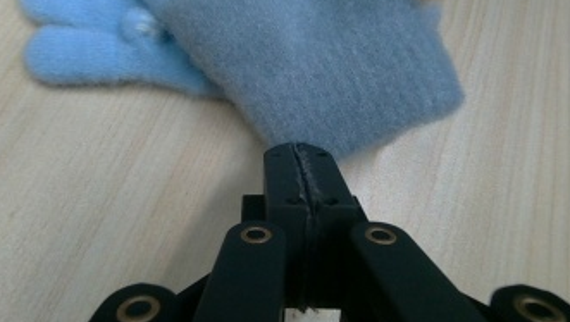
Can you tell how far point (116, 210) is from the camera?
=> 104 millimetres
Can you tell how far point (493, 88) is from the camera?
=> 147 millimetres
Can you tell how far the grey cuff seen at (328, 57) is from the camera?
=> 104 millimetres
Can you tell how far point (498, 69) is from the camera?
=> 150 millimetres
